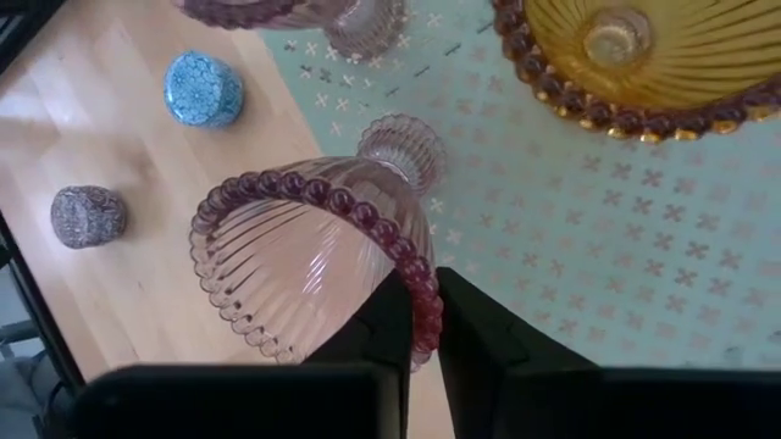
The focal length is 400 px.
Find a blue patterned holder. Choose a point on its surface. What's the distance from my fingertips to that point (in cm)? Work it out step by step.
Where the fingertips would meet: pixel (426, 285), depth ~ 10.9 cm
Blue patterned holder: pixel (204, 89), depth ~ 32.4 cm
Forward = object depth - fingertip depth = 32.4 - 10.9 = 21.5 cm
Right of the fingertips ~ -16.2 cm
Down from the fingertips ~ -12.5 cm
Total distance = sqrt(forward**2 + right**2 + down**2) = sqrt(21.5**2 + (-16.2)**2 + (-12.5)**2) = 29.7 cm
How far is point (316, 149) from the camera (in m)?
0.342
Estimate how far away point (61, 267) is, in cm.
44.6
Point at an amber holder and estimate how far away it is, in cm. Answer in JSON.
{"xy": [630, 122], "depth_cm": 7.8}
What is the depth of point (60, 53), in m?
0.419
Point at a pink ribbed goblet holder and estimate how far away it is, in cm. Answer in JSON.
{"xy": [308, 227], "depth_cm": 13.4}
